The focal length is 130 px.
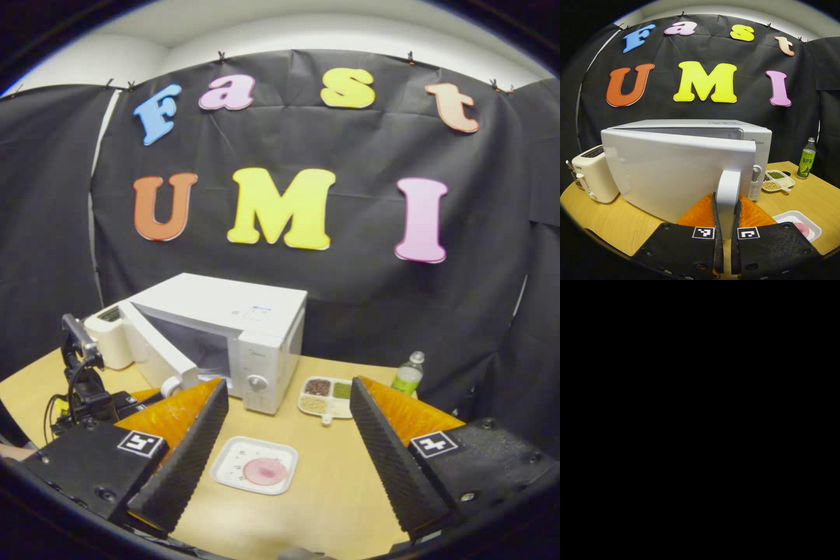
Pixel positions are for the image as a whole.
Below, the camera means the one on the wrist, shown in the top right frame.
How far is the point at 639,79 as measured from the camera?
1.874 feet

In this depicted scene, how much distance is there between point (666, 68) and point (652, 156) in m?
0.66

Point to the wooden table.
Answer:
(832, 202)

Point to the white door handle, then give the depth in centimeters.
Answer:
(728, 194), 11.1 centimeters

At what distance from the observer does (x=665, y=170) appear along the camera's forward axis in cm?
16.4

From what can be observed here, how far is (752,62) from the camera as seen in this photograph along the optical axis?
0.60m

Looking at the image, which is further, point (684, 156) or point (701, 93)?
point (701, 93)

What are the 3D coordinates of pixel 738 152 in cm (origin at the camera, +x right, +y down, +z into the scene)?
(4.1, 1.5, 13.0)

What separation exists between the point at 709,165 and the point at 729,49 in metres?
0.83

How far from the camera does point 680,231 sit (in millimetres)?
63

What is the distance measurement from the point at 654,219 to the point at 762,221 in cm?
29.0

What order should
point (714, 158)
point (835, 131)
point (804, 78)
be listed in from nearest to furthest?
point (714, 158) → point (835, 131) → point (804, 78)

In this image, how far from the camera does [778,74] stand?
59.0 centimetres

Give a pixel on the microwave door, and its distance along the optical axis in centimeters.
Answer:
[675, 175], 16.1 centimeters

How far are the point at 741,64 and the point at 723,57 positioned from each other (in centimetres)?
12.5

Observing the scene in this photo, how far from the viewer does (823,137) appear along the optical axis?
1.844ft

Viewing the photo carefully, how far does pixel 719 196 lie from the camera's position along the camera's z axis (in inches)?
4.43

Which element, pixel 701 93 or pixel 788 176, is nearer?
pixel 788 176

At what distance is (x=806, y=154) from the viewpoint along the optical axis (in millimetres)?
339

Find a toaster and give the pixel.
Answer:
(594, 176)

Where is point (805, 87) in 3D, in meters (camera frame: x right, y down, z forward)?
(0.738, -0.456, 0.586)
